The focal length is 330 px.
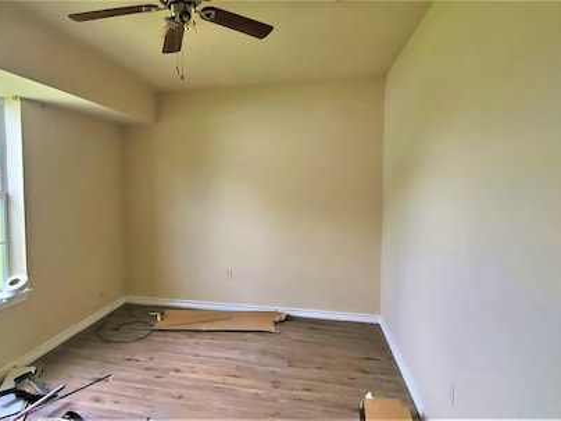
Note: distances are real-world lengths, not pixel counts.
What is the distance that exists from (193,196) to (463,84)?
9.55 feet

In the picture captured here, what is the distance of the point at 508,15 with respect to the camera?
4.45 feet

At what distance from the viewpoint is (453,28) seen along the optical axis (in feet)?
6.09

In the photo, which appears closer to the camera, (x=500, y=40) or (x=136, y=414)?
(x=500, y=40)

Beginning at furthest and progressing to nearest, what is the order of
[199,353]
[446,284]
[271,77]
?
1. [271,77]
2. [199,353]
3. [446,284]

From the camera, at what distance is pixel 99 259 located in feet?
11.4

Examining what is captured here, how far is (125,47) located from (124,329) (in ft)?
8.80

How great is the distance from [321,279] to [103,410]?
245 cm

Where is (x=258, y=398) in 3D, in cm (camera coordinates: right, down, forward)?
(-17, 132, 234)

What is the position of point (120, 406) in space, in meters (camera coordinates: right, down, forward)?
(-1.09, 1.32, 2.12)

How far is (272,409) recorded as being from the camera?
88.0 inches

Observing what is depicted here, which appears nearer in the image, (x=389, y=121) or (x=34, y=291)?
(x=34, y=291)

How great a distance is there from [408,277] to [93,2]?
9.31ft

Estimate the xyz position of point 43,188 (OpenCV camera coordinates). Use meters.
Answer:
(-2.08, -0.20, 2.66)

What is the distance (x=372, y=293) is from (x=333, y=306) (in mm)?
440

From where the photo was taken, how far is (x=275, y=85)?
3.69 meters

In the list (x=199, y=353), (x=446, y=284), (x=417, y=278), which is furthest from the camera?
(x=199, y=353)

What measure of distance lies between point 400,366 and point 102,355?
98.9 inches

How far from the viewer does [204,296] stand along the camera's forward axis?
13.0 feet

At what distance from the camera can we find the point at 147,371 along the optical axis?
8.36 ft

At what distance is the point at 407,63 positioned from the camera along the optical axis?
2.72 meters

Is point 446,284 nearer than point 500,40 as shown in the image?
No

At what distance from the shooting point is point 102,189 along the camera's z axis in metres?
3.48
